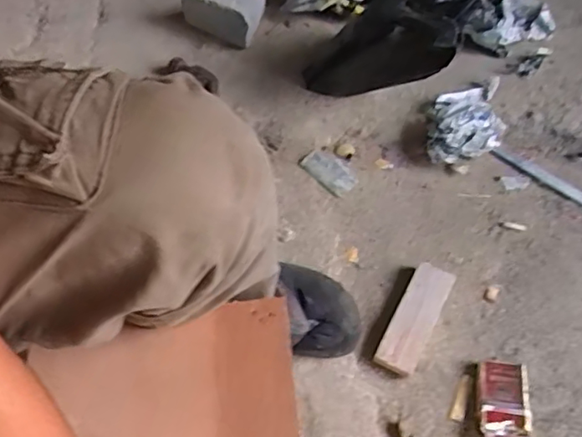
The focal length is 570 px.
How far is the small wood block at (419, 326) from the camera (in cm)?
73.2
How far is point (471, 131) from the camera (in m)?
0.870
